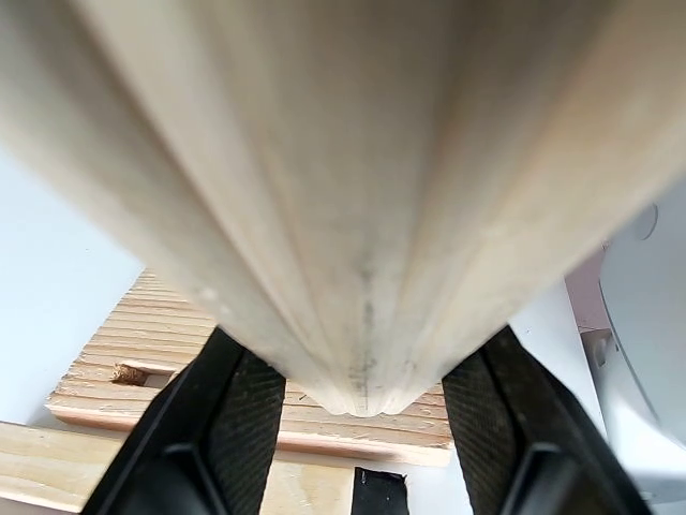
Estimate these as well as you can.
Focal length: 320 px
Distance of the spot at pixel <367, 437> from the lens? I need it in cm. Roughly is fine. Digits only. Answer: 18
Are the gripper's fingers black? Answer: Yes, the gripper's fingers are black.
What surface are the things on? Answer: A plain white surface.
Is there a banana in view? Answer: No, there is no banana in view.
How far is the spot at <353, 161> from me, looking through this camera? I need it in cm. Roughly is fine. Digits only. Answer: 4
